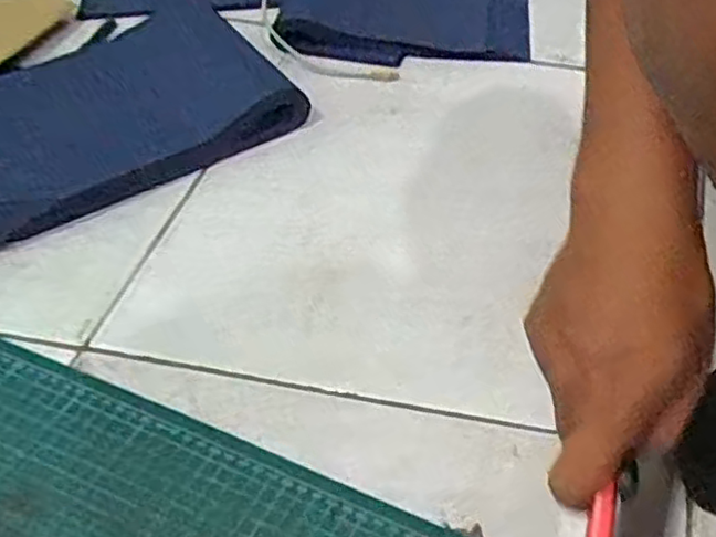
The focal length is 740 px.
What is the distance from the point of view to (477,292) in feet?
1.720

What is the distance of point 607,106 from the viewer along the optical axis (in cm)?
32.1

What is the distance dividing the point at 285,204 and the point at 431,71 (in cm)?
21.5

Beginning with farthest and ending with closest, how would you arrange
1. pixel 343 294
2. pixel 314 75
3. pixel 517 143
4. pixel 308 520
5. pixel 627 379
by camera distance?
pixel 314 75, pixel 517 143, pixel 343 294, pixel 308 520, pixel 627 379

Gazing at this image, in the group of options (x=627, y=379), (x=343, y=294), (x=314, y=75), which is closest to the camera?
(x=627, y=379)

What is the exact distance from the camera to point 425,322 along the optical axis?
51.3cm

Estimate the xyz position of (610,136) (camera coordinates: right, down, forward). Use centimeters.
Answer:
(11.1, -5.9, 31.6)

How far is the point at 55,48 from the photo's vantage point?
0.767 m

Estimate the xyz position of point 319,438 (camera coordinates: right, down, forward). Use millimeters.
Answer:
(-21, 103, 461)

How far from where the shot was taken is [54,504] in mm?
454

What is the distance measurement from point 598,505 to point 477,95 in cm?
46.4

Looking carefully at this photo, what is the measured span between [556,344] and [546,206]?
268 mm

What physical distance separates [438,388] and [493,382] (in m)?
0.036

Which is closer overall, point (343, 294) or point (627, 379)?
point (627, 379)

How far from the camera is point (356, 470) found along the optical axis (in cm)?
44.5

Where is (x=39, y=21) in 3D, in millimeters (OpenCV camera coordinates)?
(-341, -273, 944)

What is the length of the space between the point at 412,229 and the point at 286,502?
0.767ft

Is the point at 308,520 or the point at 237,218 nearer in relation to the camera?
the point at 308,520

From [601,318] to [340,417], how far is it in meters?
0.211

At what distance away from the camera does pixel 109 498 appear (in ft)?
1.477

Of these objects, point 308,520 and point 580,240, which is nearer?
point 580,240

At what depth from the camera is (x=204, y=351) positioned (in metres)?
0.515

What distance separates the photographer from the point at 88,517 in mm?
445
